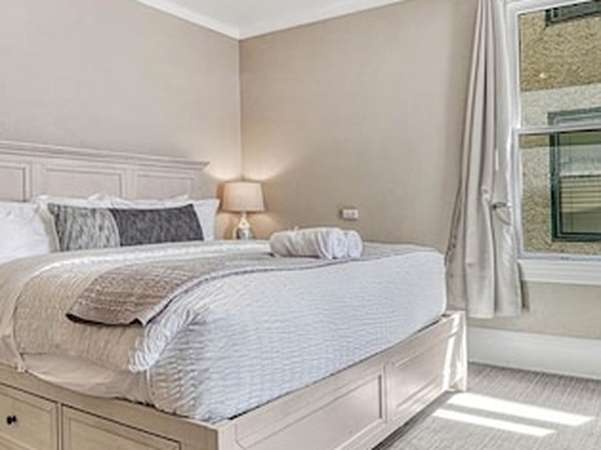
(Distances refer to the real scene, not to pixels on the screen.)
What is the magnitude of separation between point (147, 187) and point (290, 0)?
184 cm

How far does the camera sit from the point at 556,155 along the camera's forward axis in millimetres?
3598

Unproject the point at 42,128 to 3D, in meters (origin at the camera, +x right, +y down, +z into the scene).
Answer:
(-1.62, -0.61, 3.56)

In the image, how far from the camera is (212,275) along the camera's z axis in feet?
5.65

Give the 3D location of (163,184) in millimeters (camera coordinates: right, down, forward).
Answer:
(-1038, -317, 4254)

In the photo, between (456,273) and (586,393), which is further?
(456,273)

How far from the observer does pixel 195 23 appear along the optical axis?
15.1ft

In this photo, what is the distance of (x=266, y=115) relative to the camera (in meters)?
4.85

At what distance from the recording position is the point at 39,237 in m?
2.97

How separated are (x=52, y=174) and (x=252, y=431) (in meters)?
2.51

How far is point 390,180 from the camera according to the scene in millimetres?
4193

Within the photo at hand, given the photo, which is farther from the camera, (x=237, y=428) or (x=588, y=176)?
(x=588, y=176)

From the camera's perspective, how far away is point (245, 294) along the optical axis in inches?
67.1

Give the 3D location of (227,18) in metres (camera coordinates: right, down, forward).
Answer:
(-0.61, -1.77, 4.68)

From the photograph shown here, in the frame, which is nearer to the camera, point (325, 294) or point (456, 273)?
point (325, 294)

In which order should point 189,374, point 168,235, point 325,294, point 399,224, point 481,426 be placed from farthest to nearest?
point 399,224, point 168,235, point 481,426, point 325,294, point 189,374

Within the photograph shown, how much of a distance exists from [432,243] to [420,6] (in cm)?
176

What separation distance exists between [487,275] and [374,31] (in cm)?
205

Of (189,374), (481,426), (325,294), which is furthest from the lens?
(481,426)

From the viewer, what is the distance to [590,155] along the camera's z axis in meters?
3.47

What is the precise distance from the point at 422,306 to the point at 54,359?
1.68 m

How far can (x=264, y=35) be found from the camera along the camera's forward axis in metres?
4.84

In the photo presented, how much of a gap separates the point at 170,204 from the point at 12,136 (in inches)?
39.5
